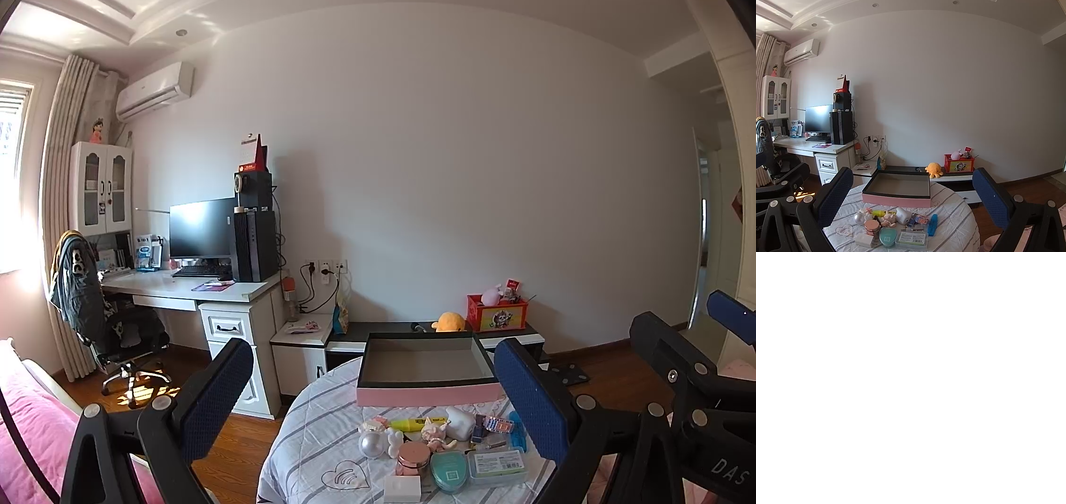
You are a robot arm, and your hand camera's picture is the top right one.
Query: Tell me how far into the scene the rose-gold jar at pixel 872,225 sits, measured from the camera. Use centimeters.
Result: 33.9 centimeters.
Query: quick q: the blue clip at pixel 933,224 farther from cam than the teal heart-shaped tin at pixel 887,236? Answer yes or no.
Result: yes
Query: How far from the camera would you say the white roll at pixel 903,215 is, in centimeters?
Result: 40.9 centimeters.
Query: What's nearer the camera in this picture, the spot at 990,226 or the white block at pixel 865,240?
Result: Pretty sure it's the white block at pixel 865,240.
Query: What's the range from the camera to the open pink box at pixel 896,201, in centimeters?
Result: The camera is 51.3 centimeters from the open pink box at pixel 896,201.
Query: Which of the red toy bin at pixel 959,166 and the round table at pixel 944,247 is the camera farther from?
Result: The red toy bin is more distant.
